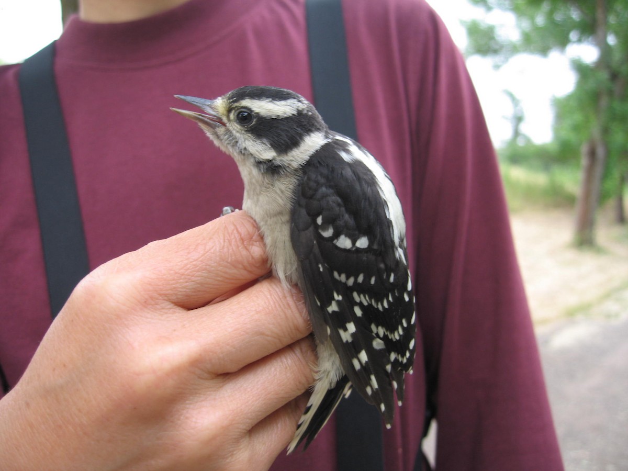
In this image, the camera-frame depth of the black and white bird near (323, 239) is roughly 16 cm.
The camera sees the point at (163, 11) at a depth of 19 cm.
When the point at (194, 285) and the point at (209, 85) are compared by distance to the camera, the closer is the point at (194, 285).
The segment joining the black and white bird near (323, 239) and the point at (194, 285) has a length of 4 cm.
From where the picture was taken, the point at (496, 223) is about 20 cm away.
